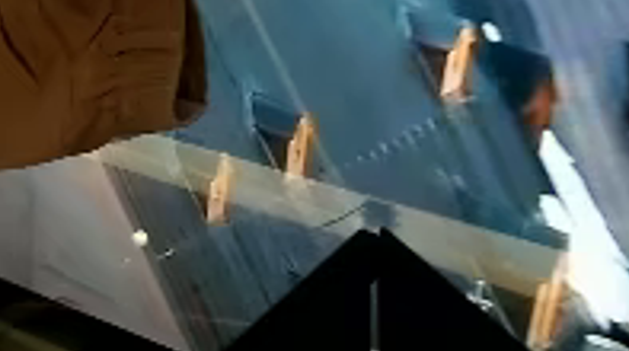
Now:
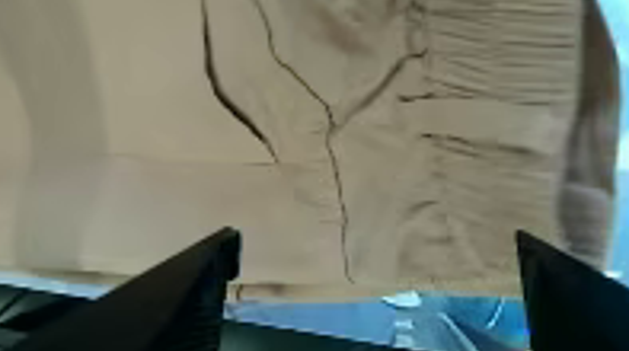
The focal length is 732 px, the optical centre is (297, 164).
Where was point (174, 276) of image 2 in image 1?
on the gripper
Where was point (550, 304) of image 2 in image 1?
on the gripper
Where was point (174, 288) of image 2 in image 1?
on the gripper
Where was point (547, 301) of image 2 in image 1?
on the gripper
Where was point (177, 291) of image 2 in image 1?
on the gripper
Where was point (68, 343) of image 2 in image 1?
on the gripper
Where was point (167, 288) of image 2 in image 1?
on the gripper
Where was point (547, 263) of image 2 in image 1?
on the gripper
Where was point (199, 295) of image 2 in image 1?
on the gripper
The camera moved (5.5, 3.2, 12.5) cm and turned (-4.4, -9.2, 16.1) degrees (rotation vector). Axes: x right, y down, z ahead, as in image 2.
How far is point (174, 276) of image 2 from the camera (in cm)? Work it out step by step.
Same point in image 1: it moves with the camera, so can't triangulate
Depth ≈ 13.8 cm
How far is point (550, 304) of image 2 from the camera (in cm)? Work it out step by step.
Same point in image 1: it moves with the camera, so can't triangulate
Depth ≈ 14.2 cm
